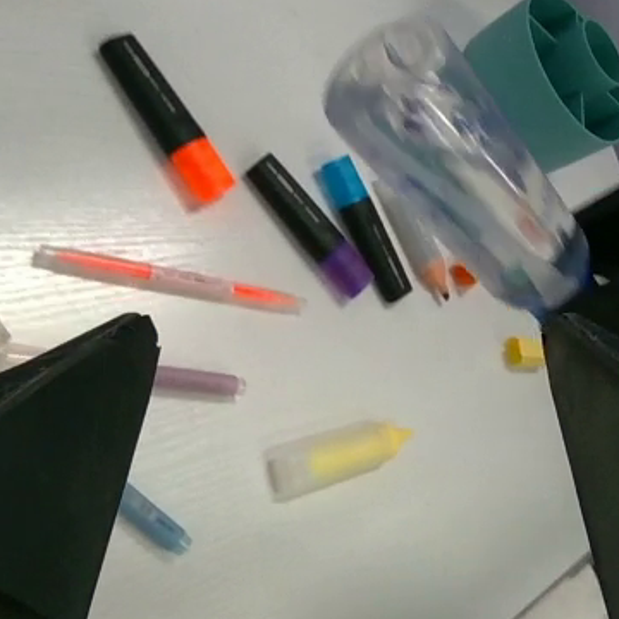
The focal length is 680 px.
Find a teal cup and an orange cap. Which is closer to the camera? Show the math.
Teal cup: at (547, 62), depth ≈ 57.5 cm
Orange cap: at (195, 160), depth ≈ 37.4 cm
Comparison: 37.4 < 57.5
Closer: orange cap
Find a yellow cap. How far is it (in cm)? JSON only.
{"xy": [525, 353], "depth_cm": 52.9}
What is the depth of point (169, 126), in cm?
37.1
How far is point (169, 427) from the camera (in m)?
0.328
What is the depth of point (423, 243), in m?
0.493
